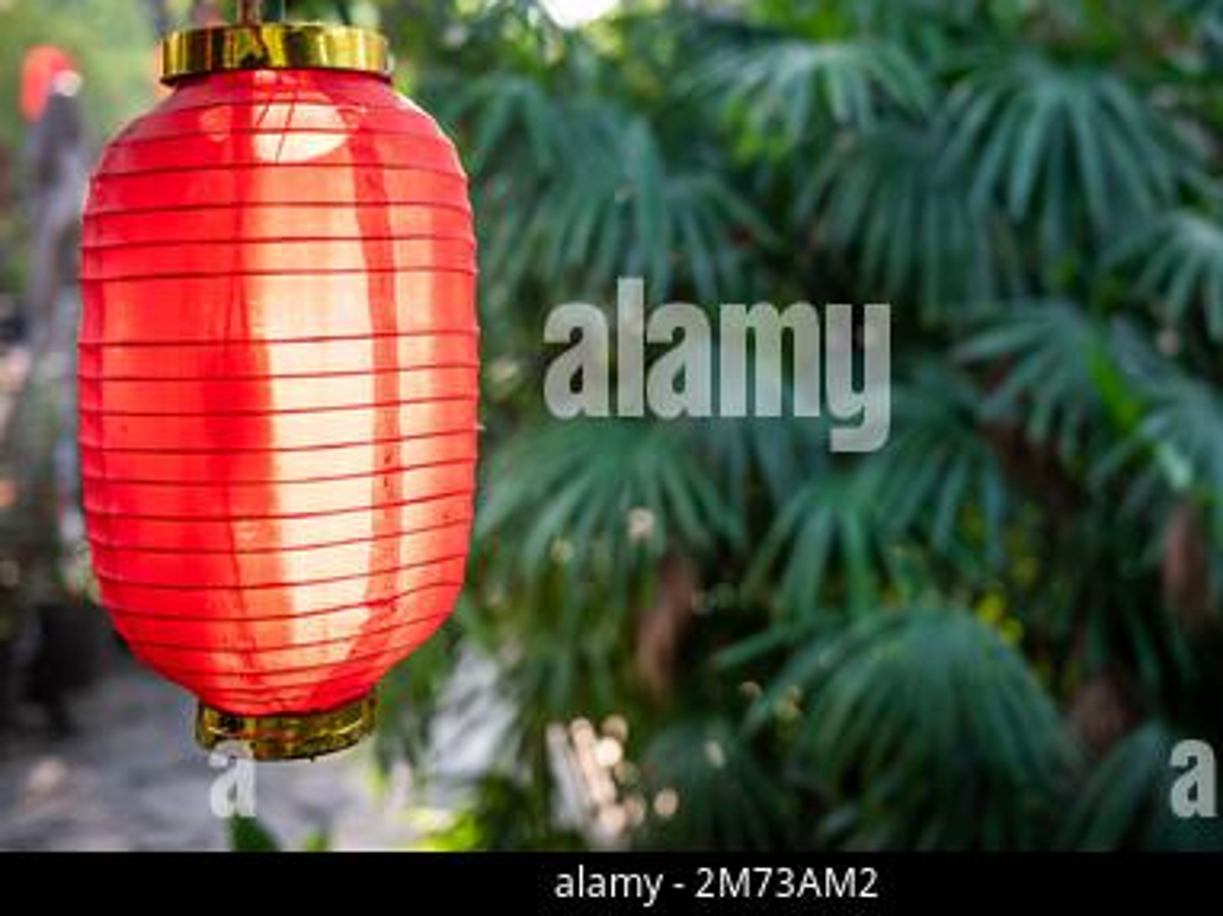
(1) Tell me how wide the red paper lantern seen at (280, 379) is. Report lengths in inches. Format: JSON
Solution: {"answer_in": 7.6}
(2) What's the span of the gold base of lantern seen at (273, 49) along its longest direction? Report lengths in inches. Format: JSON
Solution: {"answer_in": 4.4}
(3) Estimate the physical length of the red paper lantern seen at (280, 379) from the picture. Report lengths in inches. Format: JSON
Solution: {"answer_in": 14.2}
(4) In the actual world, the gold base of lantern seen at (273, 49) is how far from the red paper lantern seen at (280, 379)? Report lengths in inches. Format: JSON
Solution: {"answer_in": 6.6}
